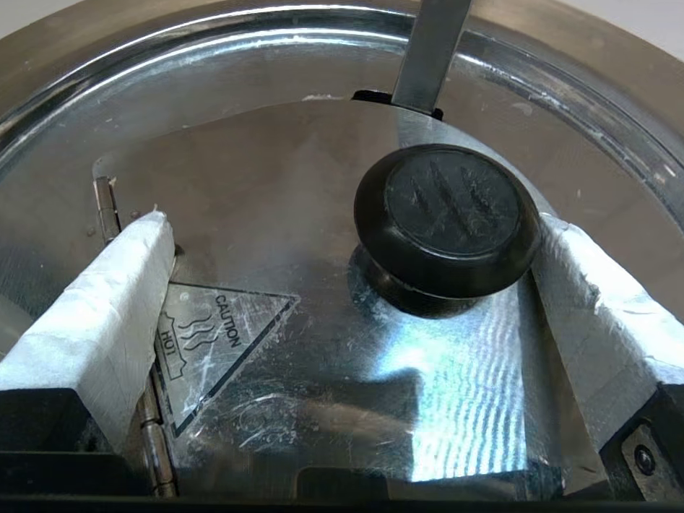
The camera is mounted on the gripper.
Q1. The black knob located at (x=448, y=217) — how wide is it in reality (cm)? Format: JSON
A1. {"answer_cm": 4.3}

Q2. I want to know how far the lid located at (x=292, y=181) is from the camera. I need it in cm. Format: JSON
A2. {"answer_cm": 13.6}

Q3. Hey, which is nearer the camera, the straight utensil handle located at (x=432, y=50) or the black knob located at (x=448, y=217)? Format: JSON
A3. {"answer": "black knob"}

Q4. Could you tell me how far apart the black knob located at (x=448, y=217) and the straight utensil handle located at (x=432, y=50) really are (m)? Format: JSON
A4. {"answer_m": 0.061}

